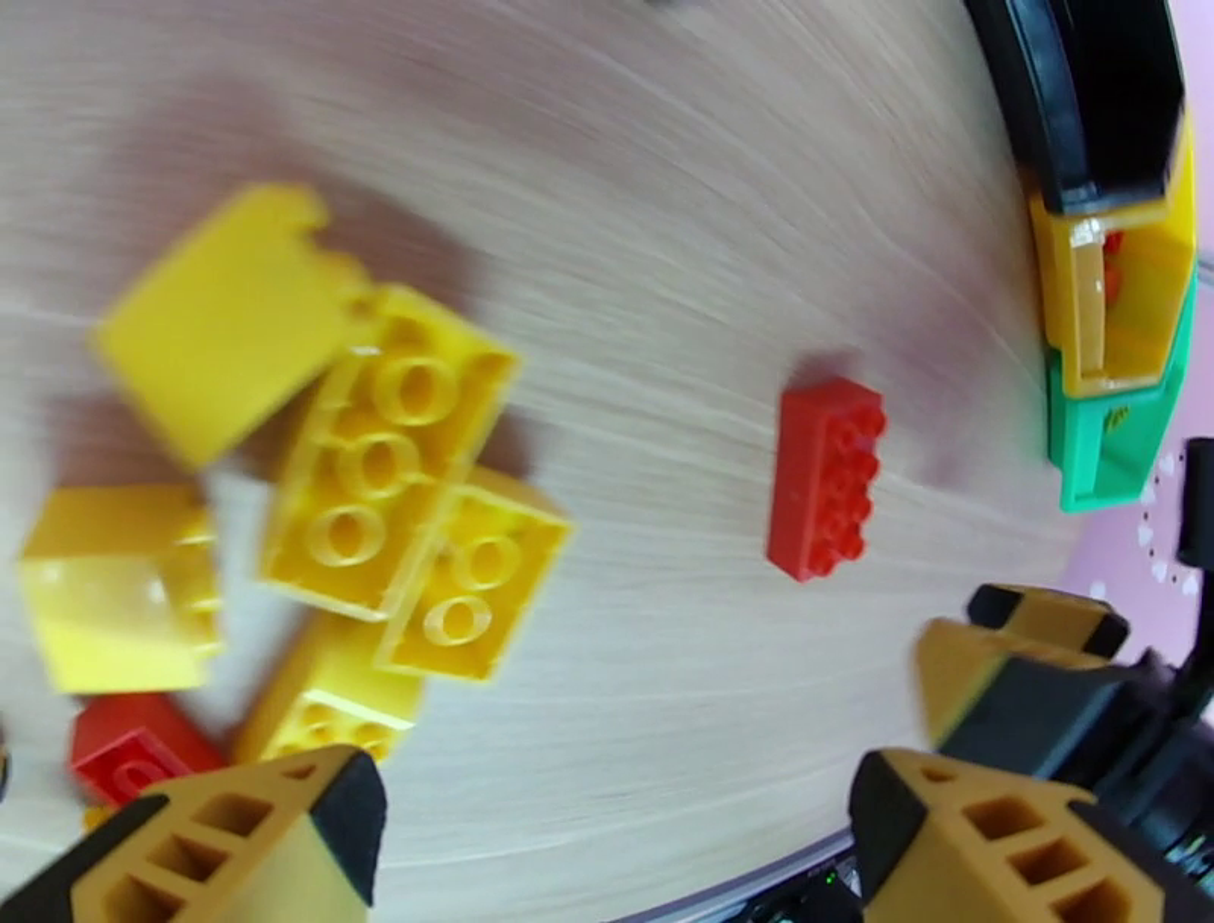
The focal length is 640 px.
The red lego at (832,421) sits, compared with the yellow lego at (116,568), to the right in the photo.
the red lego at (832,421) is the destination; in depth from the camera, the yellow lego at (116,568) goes farther
